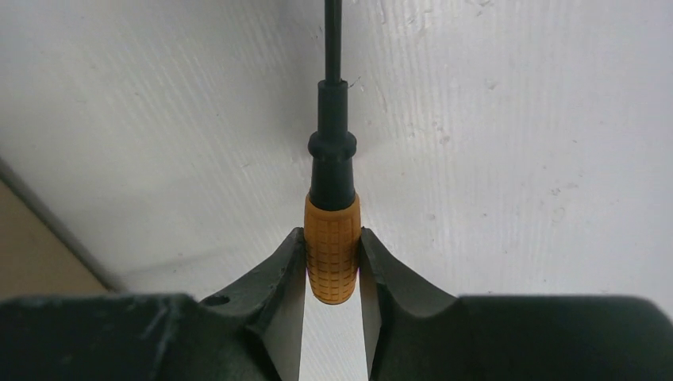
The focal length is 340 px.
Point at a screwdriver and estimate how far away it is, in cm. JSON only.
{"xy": [332, 229], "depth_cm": 12.4}
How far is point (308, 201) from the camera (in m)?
0.12
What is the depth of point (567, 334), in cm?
3.0
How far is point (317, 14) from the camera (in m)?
0.14
